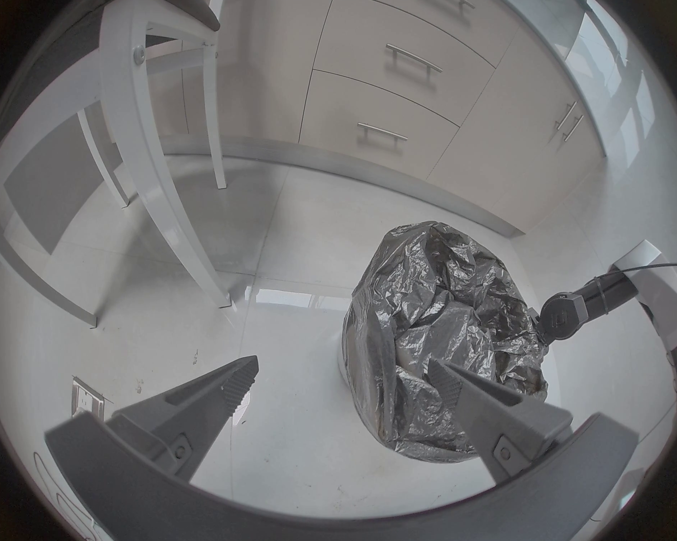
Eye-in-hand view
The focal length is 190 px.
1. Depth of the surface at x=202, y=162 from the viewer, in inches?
Roughly 20 in
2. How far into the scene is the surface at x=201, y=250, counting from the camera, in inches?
Roughly 8 in
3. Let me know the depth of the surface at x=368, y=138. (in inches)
Roughly 19 in
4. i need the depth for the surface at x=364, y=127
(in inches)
Roughly 17 in
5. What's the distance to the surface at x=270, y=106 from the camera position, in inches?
Roughly 16 in
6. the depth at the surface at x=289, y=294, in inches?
Roughly 15 in
